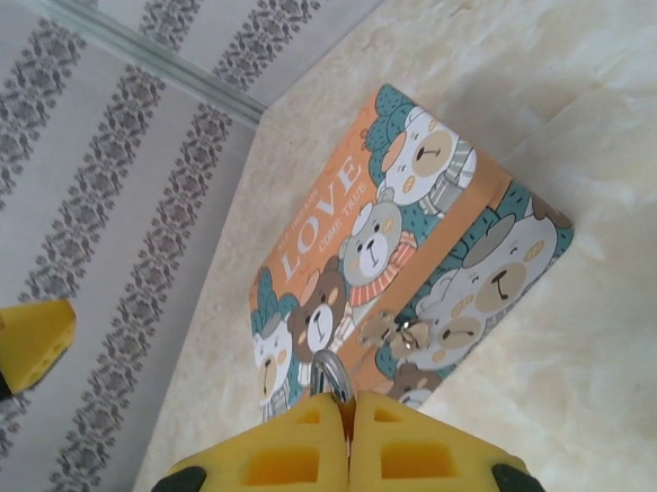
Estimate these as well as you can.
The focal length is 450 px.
The surface at (213, 104) and the surface at (101, 98) sit about 19 cm from each other.
The surface at (469, 65) and the surface at (450, 296) sit about 20 cm from each other.
The surface at (518, 199) and the surface at (362, 358) sit about 10 cm from each other.
In camera coordinates, the surface at (362, 358) has a depth of 21 cm.
